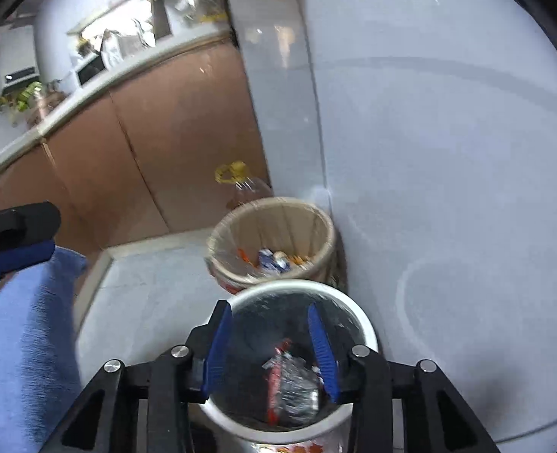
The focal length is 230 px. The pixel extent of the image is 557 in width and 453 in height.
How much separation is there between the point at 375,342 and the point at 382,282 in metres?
0.080

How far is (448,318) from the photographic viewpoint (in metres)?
0.131

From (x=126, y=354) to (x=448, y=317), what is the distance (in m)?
0.857

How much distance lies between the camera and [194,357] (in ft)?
0.217

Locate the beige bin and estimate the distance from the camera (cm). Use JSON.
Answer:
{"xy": [323, 227], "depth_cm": 52.7}

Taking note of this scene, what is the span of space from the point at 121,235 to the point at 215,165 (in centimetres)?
58.4

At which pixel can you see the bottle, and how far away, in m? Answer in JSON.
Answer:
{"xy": [247, 185], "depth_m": 0.698}

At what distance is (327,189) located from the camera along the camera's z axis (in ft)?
1.934

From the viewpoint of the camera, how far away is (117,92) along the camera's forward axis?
0.534m

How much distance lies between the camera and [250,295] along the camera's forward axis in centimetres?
36.4

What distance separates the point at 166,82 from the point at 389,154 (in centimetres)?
67.4

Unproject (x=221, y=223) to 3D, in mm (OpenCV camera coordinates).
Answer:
(-141, -8, 565)

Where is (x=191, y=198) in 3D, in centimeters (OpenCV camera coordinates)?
(-31.9, -10.8, 81.6)

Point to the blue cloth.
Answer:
(27, 345)

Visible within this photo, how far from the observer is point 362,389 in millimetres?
54

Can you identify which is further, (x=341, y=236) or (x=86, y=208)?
(x=86, y=208)

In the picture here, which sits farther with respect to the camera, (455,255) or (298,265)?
(298,265)

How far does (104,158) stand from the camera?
0.668 meters

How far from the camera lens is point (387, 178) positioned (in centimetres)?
22.5

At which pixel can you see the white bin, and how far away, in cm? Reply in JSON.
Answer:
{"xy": [365, 326], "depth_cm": 27.3}

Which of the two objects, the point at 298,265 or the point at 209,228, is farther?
the point at 209,228
